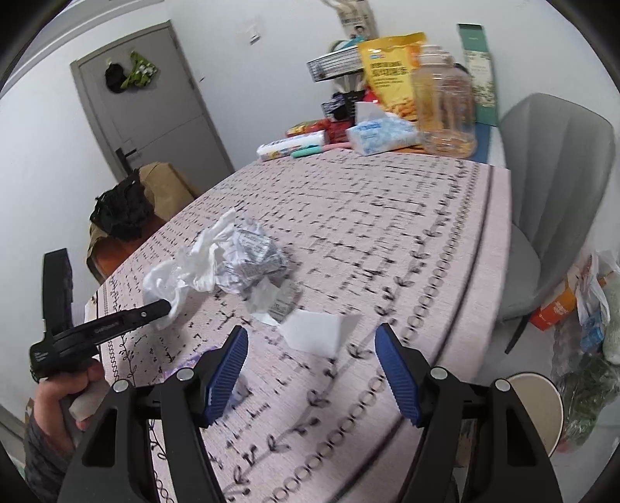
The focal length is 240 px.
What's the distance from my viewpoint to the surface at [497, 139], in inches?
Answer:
I'd say 15.8 inches.
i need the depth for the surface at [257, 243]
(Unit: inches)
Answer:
9.0 inches or so.
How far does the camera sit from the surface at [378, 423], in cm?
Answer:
The surface at [378, 423] sits about 12.7 centimeters away.
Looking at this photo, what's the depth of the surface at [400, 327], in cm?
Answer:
Maybe 17.5 centimeters.
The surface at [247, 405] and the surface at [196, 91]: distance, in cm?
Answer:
It comes to 210.9 centimeters.
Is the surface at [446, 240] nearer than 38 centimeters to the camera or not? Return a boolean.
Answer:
true
